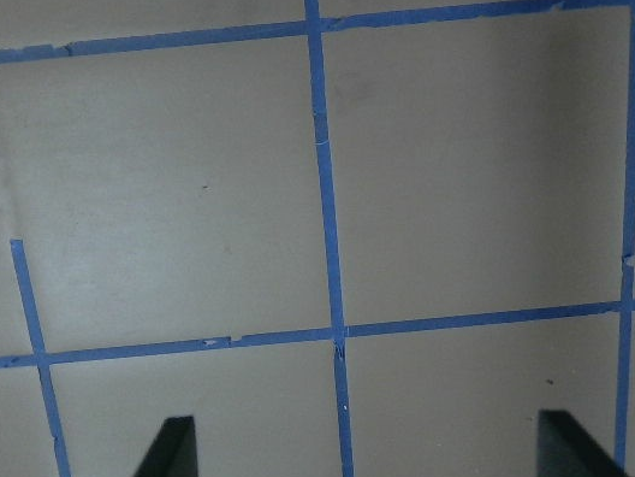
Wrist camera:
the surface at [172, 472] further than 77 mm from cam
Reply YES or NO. YES
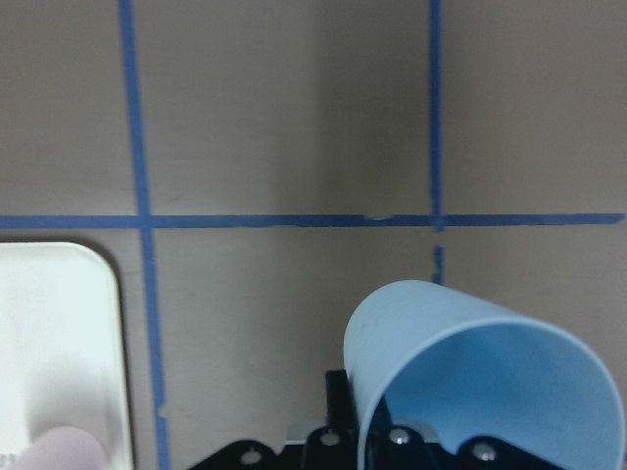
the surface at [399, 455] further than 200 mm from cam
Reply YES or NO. NO
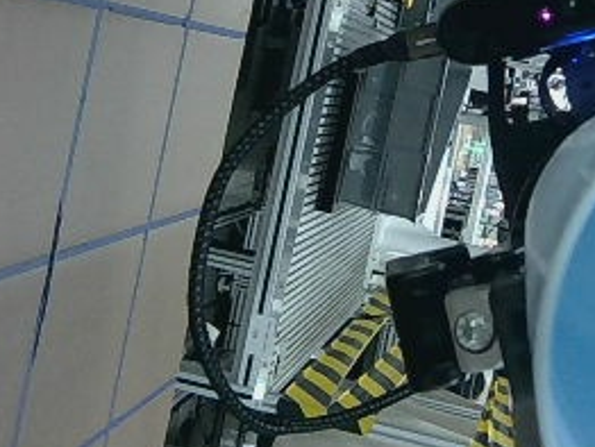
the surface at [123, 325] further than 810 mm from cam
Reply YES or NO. YES
